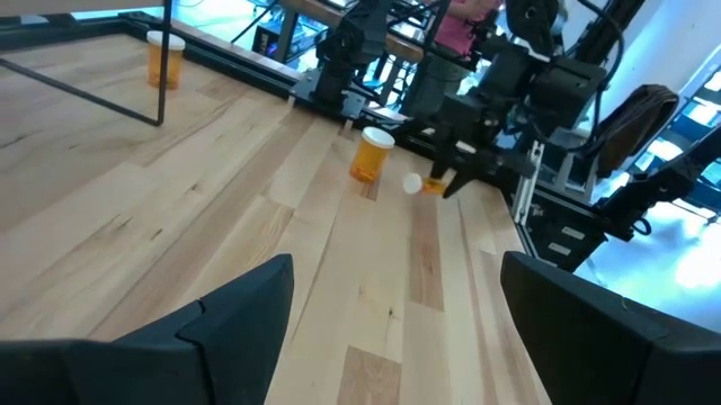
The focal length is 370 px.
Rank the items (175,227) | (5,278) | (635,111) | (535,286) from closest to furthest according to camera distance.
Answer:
(535,286) < (5,278) < (175,227) < (635,111)

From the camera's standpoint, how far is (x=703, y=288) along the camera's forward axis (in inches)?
114.86

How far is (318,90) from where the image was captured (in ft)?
2.101

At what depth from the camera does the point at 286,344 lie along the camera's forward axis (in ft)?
0.885

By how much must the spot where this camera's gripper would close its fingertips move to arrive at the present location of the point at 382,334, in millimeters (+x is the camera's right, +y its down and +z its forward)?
(5, 91, 201)

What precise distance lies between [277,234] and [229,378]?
0.981 feet

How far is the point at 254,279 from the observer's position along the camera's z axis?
86 millimetres

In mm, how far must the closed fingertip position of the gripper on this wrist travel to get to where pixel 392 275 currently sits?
273

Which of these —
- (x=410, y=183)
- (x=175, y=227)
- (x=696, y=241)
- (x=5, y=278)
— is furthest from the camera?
(x=696, y=241)

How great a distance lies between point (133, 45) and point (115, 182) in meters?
0.378

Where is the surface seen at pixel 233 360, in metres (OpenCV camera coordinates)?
(-0.025, 0.030, 0.069)

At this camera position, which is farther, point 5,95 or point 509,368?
point 5,95

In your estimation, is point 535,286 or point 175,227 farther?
point 175,227

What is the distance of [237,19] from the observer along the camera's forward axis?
12.409ft

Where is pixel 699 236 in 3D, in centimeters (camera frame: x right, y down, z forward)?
(363.9, 33.6, 392.5)

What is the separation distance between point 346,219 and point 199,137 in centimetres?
20.8

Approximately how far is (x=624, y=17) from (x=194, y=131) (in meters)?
0.619

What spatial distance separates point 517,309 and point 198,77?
2.044 ft

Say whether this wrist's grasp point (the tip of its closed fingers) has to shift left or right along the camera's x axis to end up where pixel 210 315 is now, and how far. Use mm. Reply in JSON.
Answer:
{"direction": "left", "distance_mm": 39}

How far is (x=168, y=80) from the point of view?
505mm

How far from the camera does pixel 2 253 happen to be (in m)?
0.245

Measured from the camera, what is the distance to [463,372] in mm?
310

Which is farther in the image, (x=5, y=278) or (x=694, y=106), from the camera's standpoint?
(x=694, y=106)

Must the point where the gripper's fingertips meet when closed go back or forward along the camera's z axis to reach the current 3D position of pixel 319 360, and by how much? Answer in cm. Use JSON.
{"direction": "forward", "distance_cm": 16.0}

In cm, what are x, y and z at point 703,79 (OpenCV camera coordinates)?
(309.4, -115.7, 329.9)

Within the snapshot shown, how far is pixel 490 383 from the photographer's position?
312mm

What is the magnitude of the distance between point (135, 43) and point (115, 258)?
1.586 feet
